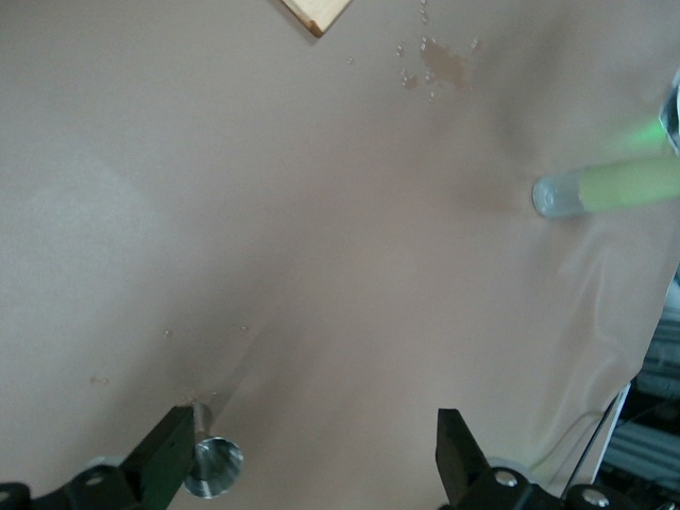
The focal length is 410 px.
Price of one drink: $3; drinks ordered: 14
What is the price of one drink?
$3

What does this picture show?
A robot gripper above a cloth-covered surface with a shiny metal cup, a clear container of pale green contents and some spilled liquid.

I want to know how far the jigger seen at (213, 465) is from the camera.
34cm

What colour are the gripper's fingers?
Black

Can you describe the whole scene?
A pinkish-beige cloth covers most of the view, with drops and a small puddle of liquid on it. A shiny metal cup sits by the left gripper finger, a clear container with pale green contents is at the right, and the corner of a wooden piece shows at the top. Past the edge of the cloth at the lower right, there is a dark, cluttered background.

